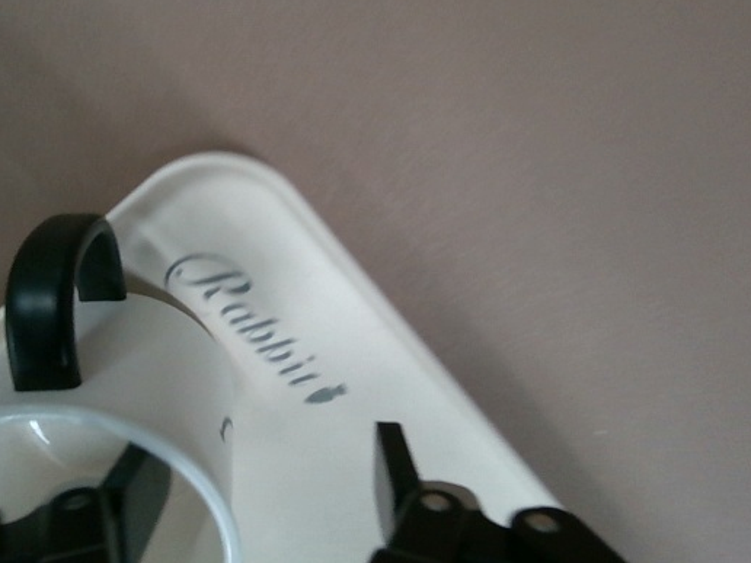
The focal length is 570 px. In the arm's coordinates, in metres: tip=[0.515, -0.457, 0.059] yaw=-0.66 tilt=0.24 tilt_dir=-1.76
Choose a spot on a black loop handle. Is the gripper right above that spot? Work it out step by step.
Black loop handle: pixel (73, 249)
Going straight down, the gripper lands at: (262, 365)
Offset right in the image ≈ -0.047 m
Offset up in the image ≈ 0.069 m
Image right, in the arm's axes = (cos(yaw), sin(yaw)) = (cos(-0.66), sin(-0.66)) = (0.790, -0.613)
Image up, in the arm's axes = (-sin(yaw), cos(yaw)) = (0.613, 0.790)
Move = offset right * image right + offset up * image up = -0.047 * (0.790, -0.613) + 0.069 * (0.613, 0.790) = (0.005, 0.083) m
Goal = tip + move = (0.515, -0.457) + (0.005, 0.083) = (0.520, -0.374) m
Distance to move = sqrt(0.005^2 + 0.083^2) = 0.083 m
Lined up (within 0.02 m)? 0.083 >= 0.02, so no
